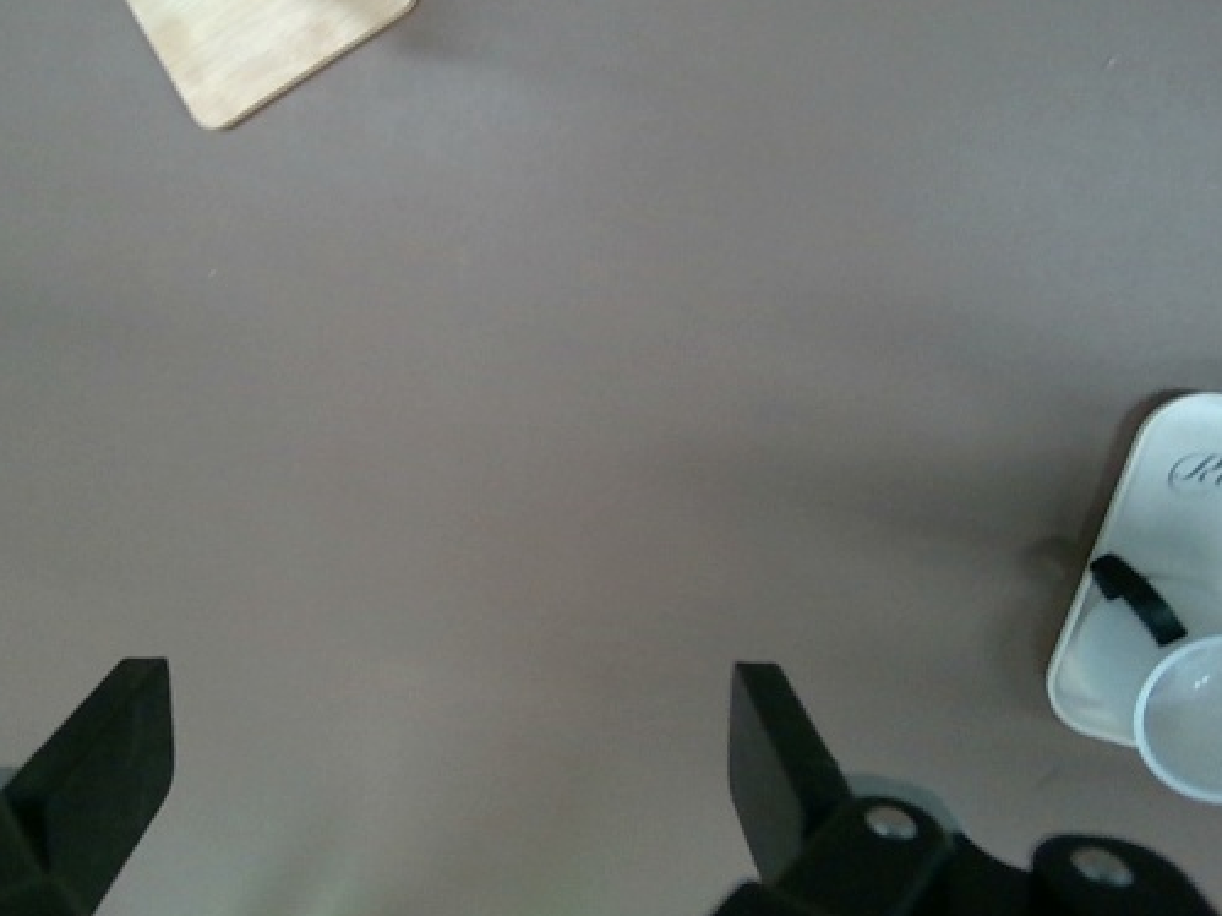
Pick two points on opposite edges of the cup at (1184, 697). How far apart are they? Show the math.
Real size ≈ 11.9 cm
Opposite edges: (1184, 584), (1184, 794)
Size in pixels = 794 − 584 = 210 px
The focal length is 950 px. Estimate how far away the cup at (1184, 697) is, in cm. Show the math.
Distance from the camera = focal length × real size ÷ size in pixels = 950 × 11.9 ÷ 210 = 53.8 cm
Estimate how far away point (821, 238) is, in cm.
56.3
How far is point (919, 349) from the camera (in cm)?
56.6
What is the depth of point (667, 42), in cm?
55.6
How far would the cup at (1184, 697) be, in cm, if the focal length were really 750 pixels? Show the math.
Distance from the camera = focal length × real size ÷ size in pixels = 750 × 11.9 ÷ 210 = 42.5 cm
